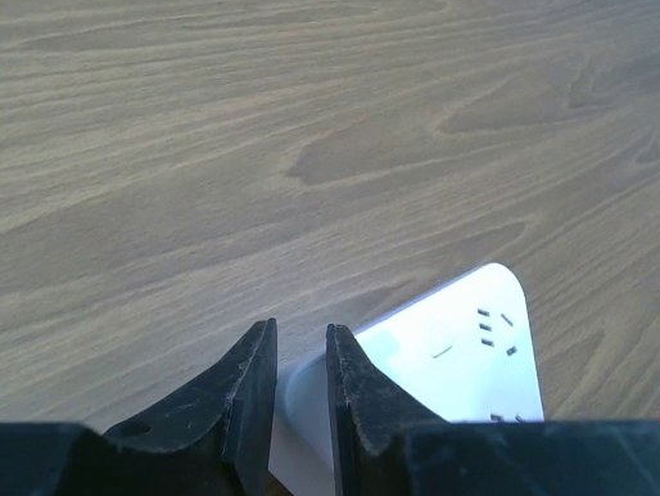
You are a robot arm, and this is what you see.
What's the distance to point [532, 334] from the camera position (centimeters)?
25 cm.

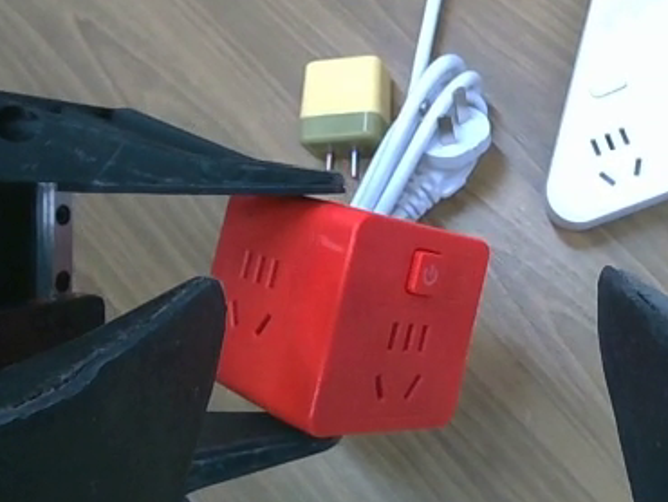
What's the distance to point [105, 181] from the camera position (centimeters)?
18 cm.

